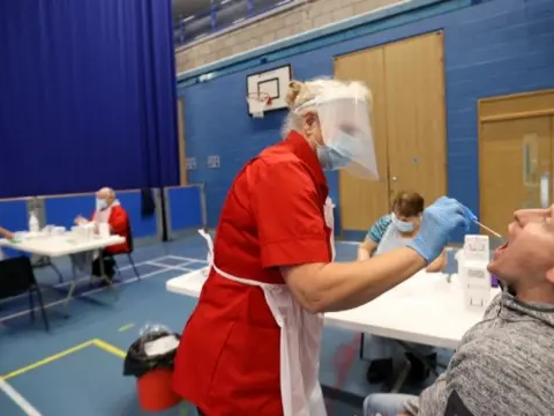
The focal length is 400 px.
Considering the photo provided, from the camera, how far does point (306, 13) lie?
6.38 metres

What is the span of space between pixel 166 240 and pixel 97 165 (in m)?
4.11

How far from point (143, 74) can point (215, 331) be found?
3138 mm

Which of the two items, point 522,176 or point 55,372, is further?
point 522,176

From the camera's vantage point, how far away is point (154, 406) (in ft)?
5.54

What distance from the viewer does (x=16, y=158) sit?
9.72ft

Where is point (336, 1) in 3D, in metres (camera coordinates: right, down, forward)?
(0.90, -3.10, 6.03)

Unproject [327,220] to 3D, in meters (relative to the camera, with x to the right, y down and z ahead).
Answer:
(0.14, 0.03, 1.12)

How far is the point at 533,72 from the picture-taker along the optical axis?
4445 millimetres

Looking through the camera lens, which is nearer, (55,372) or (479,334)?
(479,334)

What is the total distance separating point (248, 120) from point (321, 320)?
21.1 ft

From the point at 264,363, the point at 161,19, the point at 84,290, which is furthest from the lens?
the point at 84,290

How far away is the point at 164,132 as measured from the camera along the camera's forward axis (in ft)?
12.3

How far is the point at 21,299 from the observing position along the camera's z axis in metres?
4.35

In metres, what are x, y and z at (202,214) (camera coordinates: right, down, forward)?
(-1.45, 0.13, 8.03)

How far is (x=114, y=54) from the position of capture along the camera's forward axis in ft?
11.0

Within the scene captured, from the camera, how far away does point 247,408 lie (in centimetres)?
98

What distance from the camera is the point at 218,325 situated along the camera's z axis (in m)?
1.01

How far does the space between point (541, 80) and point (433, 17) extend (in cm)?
155

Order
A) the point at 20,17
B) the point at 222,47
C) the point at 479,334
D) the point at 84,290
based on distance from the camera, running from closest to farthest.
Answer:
the point at 479,334
the point at 20,17
the point at 84,290
the point at 222,47

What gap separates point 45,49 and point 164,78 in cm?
102

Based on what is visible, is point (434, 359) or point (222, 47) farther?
point (222, 47)

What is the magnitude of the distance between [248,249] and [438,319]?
2.95ft
